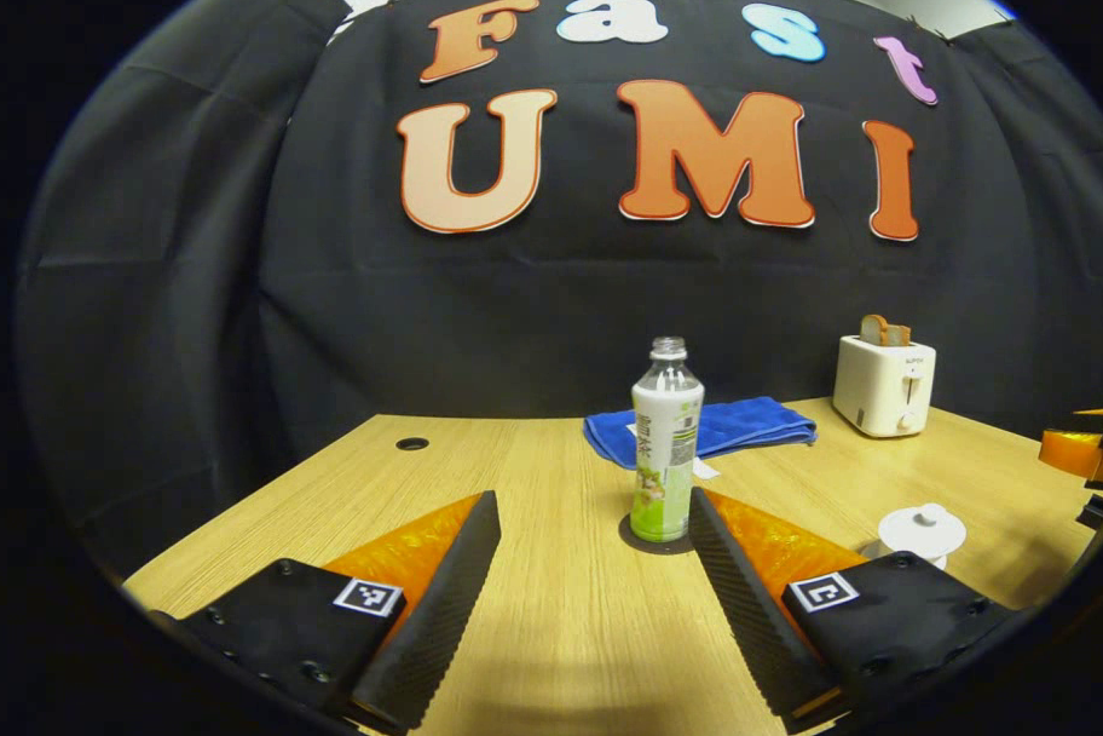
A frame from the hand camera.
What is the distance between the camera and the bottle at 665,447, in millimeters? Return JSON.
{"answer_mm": 317}

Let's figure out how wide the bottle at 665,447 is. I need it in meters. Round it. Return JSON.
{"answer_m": 0.05}

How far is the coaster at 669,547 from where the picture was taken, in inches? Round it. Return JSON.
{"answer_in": 13}

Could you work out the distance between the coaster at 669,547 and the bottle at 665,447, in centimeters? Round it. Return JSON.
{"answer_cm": 14}

